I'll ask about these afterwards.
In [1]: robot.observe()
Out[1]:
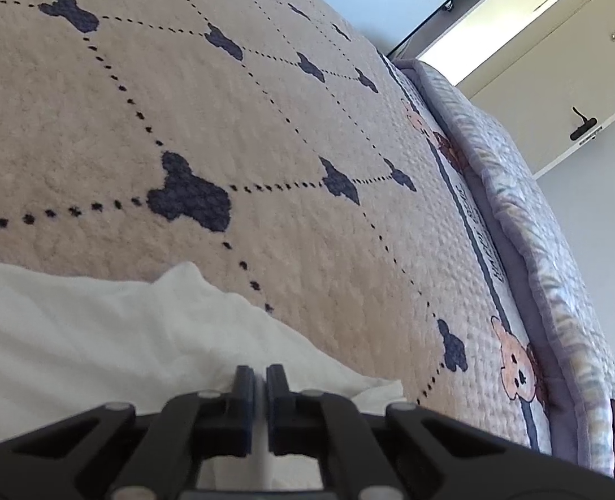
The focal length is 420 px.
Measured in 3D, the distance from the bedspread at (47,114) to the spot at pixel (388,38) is 1.738 metres.
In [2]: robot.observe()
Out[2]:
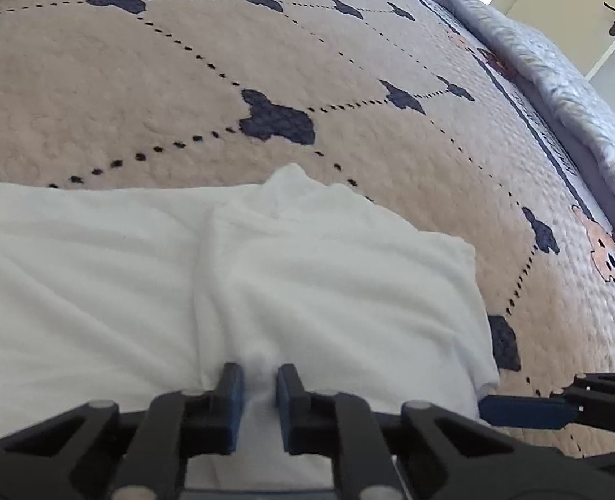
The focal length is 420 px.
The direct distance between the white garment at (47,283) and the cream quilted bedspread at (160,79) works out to 0.190 metres.
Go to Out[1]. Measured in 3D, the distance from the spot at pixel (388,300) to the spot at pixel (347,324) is 0.081 metres.
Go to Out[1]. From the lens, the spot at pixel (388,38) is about 1.653 metres away.
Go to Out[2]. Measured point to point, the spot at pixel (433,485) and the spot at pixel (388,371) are 0.106 metres apart.
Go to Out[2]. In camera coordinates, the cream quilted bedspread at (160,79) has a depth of 0.277 metres.
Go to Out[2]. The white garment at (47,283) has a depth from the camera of 0.146 metres.
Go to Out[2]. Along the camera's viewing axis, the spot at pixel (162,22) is 0.337 metres out.
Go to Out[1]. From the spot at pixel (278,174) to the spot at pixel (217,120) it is 0.071 metres.
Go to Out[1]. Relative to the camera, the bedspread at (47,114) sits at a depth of 0.219 metres.
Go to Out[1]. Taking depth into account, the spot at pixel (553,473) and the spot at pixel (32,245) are 0.216 metres apart.
